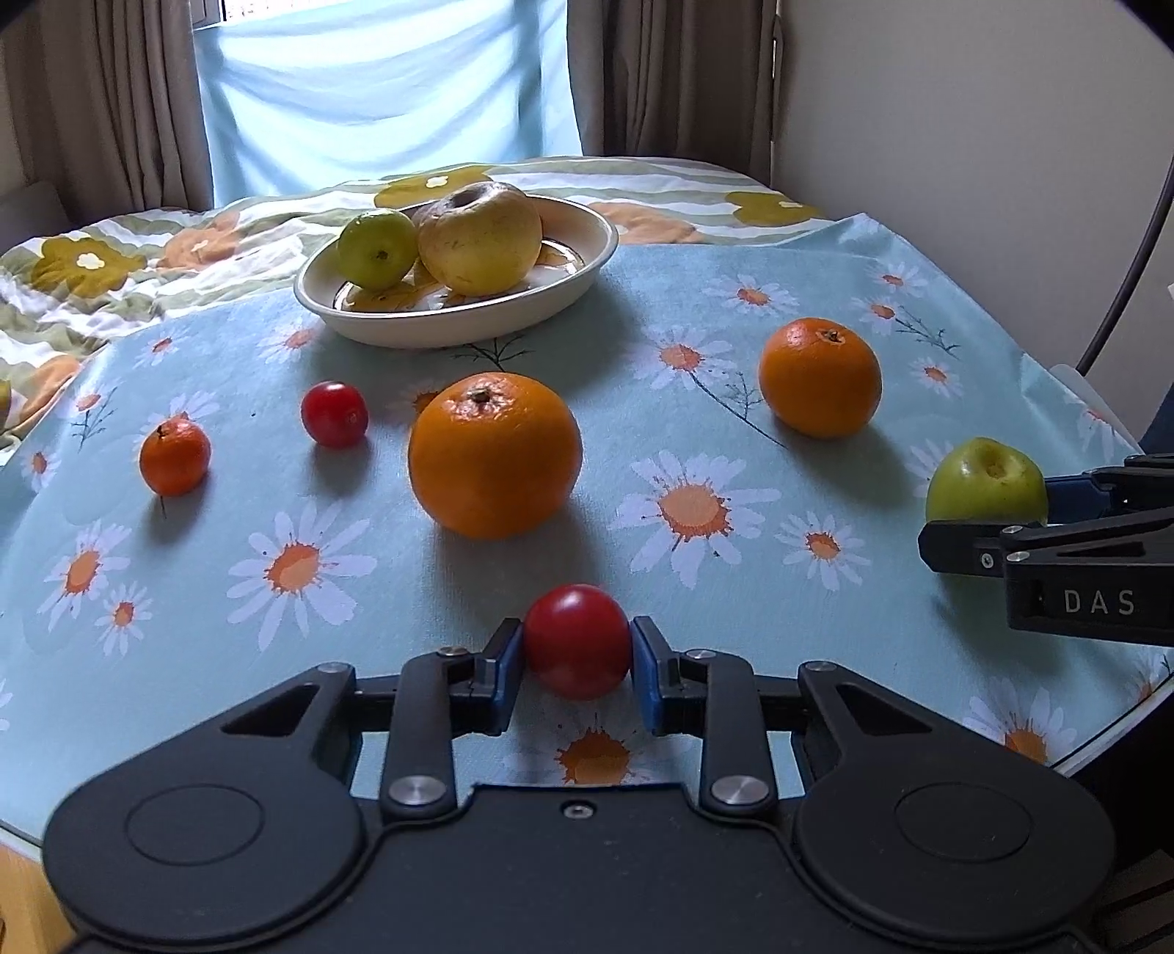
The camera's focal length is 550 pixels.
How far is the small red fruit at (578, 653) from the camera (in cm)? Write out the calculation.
True size ≈ 3.1 cm
Opposite edges: (578, 584), (578, 700)
Apparent size = 700 − 584 = 116 px
Depth = focal length × true size ÷ apparent size = 550 × 3.1 ÷ 116 = 14.7 cm
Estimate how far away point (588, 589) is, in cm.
14.7
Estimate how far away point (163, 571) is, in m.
0.184
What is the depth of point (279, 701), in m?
0.083
